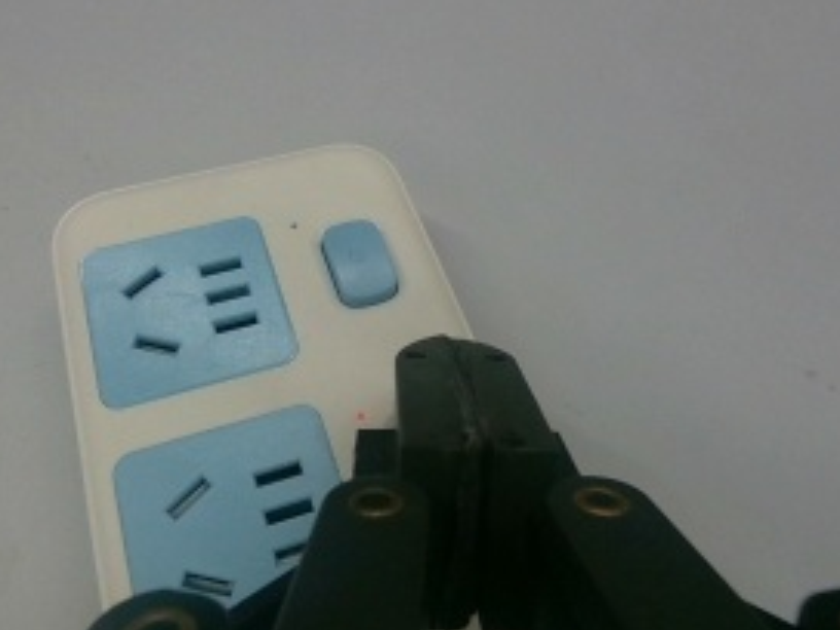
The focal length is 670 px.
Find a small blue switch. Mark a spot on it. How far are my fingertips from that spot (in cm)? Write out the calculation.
Where the fingertips would meet: pixel (444, 396), depth ≈ 11.2 cm
Small blue switch: pixel (359, 264), depth ≈ 12.7 cm
Ahead = object depth - fingertip depth = 12.7 - 11.2 = 1.5 cm
Right of the fingertips ≈ -1.5 cm
Down from the fingertips ≈ -2.4 cm
Distance = √(ahead² + right² + down²) = √(1.5² + (-1.5)² + (-2.4)²) = 3.2 cm
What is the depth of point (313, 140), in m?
0.183
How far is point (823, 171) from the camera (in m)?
0.190
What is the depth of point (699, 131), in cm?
19.4
